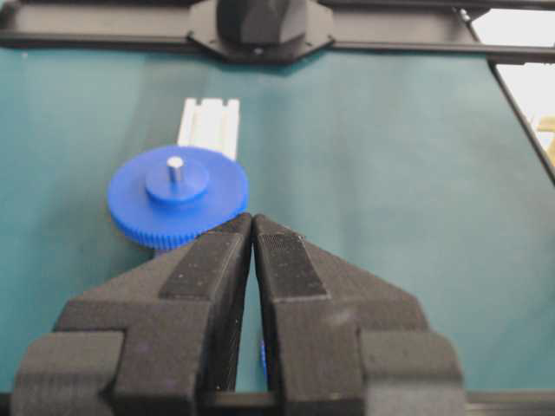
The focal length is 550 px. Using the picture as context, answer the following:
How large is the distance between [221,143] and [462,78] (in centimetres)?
39.9

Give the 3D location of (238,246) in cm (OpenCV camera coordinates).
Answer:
(-0.7, 1.0, 13.5)

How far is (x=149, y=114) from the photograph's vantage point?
70.6cm

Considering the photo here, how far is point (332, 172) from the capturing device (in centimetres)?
62.6

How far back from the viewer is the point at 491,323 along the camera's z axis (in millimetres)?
459

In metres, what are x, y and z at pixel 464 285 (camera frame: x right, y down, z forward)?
(0.178, 0.074, 0.498)

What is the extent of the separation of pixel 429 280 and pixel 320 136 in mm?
249

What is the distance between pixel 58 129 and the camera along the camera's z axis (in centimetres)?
67.5

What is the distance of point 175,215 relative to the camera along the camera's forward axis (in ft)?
1.53

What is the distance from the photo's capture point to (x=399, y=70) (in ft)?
2.71

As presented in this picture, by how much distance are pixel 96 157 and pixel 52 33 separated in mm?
312

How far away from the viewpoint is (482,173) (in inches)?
24.98

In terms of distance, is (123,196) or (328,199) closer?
(123,196)

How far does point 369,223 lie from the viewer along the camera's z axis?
0.57 meters

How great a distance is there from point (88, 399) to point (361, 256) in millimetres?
471

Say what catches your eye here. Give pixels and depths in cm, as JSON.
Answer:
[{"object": "larger gear", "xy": [178, 196], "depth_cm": 47.0}]

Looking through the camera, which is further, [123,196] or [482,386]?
[123,196]

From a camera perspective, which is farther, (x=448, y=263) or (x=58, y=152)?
(x=58, y=152)
